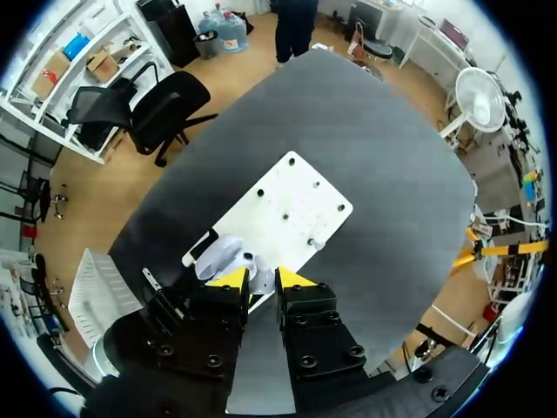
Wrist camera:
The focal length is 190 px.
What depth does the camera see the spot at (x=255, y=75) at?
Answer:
~1299 millimeters.
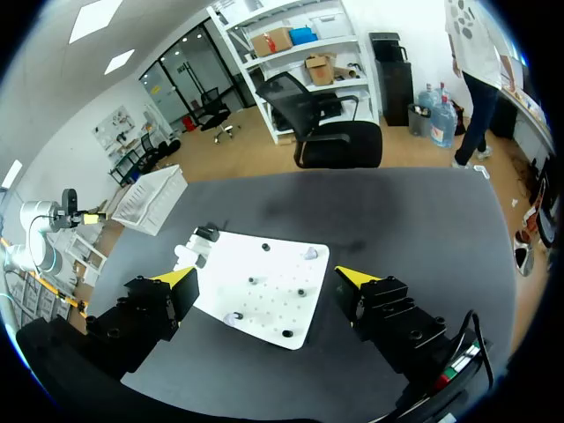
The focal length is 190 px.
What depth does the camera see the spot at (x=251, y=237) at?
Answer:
~335 millimeters.
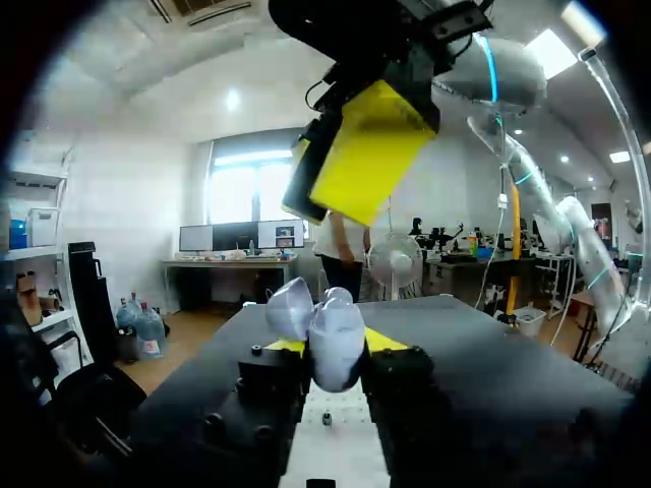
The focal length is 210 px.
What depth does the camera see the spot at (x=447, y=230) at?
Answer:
~2789 millimeters.
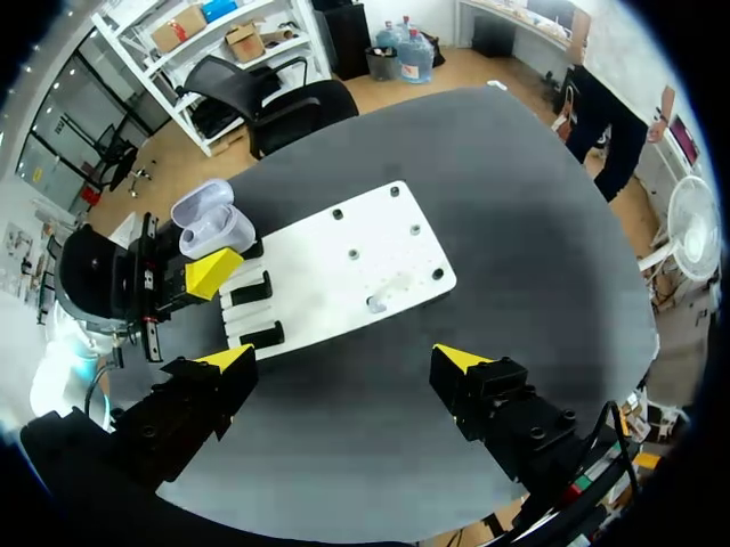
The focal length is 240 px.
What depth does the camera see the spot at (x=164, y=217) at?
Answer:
~1543 millimeters.
